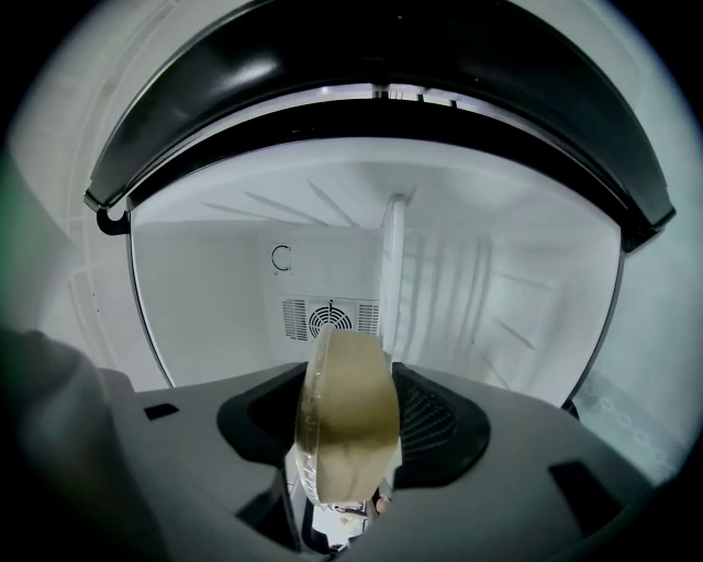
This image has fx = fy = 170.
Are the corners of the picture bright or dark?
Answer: The corners are dark, as in a fisheye lens view.
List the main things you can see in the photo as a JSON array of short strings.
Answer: ["white open compartment", "white divider", "round vent grille", "black curved rim", "grey and black gripper", "yellowish item in clear wrapping"]
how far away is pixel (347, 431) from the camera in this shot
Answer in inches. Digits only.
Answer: 2.6
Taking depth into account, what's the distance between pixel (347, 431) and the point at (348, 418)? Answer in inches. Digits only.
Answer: 0.3
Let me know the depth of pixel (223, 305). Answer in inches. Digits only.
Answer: 7.9
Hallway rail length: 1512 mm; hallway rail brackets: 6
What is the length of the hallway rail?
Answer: 1512 mm
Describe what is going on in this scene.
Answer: A grey and black gripper holds a yellowish item in what looks like clear wrapping. Behind it is an open white compartment with a divider and a round vent, framed by a curved black edge.
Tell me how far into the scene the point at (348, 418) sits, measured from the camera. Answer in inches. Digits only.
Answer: 2.8
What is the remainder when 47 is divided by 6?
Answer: The remainder is 5, because 6 times 7 is 42 and 47 minus 42 is 5.
